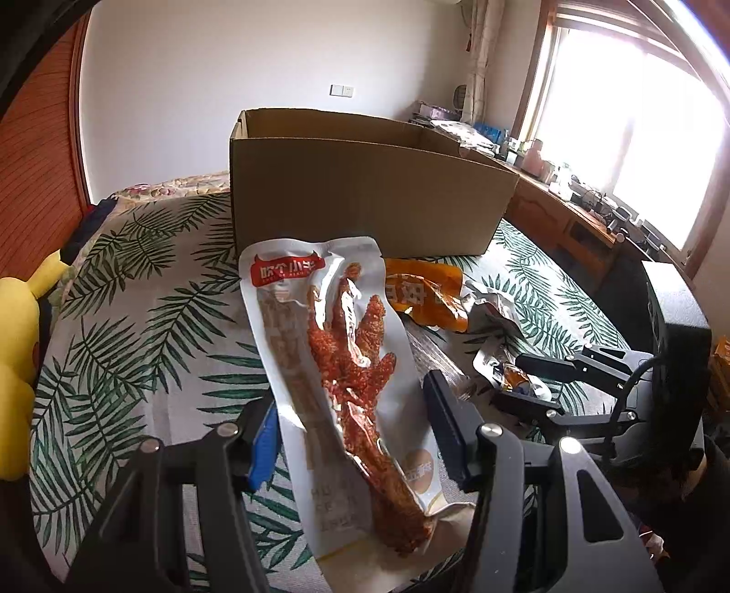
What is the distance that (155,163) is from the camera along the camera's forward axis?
53.09 inches

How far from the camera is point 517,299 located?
0.957 feet

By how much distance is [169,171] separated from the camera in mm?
1447

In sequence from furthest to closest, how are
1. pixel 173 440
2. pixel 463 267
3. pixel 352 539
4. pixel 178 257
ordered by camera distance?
pixel 463 267 > pixel 178 257 > pixel 173 440 > pixel 352 539

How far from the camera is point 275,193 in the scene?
19.5 cm

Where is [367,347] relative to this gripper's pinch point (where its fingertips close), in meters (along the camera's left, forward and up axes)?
(-0.002, -0.015, 0.017)

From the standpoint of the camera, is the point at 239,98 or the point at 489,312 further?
the point at 239,98

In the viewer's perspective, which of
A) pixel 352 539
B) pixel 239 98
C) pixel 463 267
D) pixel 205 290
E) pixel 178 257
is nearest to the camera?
pixel 352 539

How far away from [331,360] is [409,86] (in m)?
2.372

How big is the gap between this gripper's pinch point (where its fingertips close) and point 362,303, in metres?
0.035

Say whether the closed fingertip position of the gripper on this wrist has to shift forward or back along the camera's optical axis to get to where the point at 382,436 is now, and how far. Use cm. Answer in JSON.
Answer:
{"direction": "back", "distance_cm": 3.5}

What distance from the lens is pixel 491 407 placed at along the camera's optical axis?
0.592 ft

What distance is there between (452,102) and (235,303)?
2554 mm

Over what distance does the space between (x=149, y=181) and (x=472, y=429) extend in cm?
222.1

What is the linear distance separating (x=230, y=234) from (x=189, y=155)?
1.818 m

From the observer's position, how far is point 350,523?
3.15 inches

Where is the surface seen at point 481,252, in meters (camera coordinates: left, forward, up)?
(-0.155, 0.341, 0.067)

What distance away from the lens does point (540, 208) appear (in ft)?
3.700

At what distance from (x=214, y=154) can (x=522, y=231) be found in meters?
1.990

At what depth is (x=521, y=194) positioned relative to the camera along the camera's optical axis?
1208 mm

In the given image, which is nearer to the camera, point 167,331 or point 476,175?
point 167,331

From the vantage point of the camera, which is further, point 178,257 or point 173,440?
point 178,257

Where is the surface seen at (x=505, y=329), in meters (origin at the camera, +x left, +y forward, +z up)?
(-0.136, 0.243, -0.025)

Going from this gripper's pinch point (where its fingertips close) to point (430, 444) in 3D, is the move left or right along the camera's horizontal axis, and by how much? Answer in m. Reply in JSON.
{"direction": "right", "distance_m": 0.027}

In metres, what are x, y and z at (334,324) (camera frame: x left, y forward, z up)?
(0.012, 0.117, -0.009)

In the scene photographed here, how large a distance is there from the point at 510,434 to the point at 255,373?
15.3 cm

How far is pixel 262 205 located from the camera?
0.198 meters
